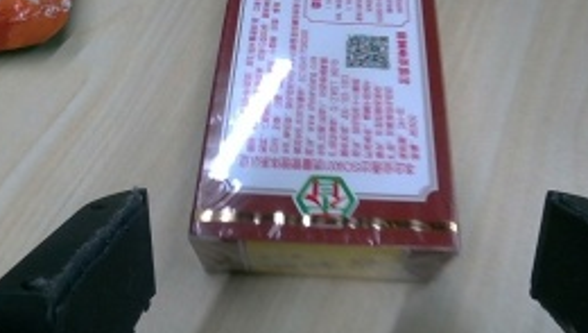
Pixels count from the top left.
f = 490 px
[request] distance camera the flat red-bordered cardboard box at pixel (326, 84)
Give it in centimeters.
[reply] 12.3cm
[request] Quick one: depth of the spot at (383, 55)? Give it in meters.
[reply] 0.128m
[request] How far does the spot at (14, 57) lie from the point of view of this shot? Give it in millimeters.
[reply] 158mm
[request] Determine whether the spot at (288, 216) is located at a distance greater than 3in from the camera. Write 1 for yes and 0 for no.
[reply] 1
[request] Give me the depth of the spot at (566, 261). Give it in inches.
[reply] 3.3in
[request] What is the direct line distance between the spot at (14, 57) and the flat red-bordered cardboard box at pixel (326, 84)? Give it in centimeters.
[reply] 10.4cm
